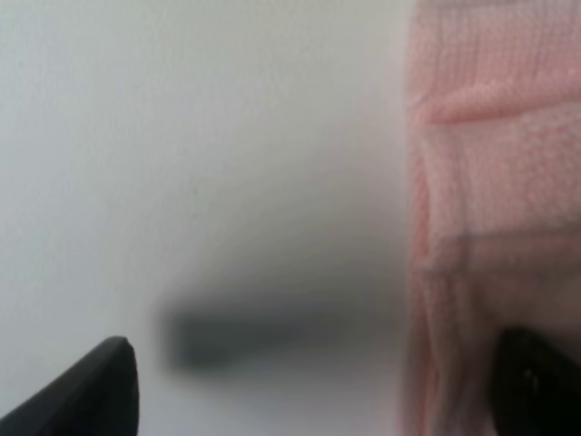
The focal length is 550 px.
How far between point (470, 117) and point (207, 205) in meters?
0.053

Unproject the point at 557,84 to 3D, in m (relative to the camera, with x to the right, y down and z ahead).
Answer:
(0.046, -0.023, 0.097)

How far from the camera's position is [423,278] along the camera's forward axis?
11.1 centimetres

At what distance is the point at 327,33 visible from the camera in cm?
9.6

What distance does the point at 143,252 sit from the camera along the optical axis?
4.62 inches

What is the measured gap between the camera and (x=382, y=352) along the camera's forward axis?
12.2 cm

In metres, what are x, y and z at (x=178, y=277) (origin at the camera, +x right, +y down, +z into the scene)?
(-0.024, 0.013, 0.119)

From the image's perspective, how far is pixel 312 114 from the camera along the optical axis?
102 mm

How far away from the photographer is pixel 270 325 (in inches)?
4.81

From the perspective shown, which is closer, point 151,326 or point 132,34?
point 132,34

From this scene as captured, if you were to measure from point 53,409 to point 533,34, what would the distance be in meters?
0.096

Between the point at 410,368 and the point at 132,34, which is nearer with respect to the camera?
the point at 132,34

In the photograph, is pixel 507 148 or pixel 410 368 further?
pixel 410 368

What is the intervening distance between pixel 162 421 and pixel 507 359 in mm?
81

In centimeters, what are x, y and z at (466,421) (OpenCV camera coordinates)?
(3.7, 4.4, 11.8)

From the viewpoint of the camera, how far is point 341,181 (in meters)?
0.107

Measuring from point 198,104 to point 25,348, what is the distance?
0.073 metres

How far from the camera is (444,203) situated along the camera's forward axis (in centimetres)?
10.4

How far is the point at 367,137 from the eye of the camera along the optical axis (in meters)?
0.103
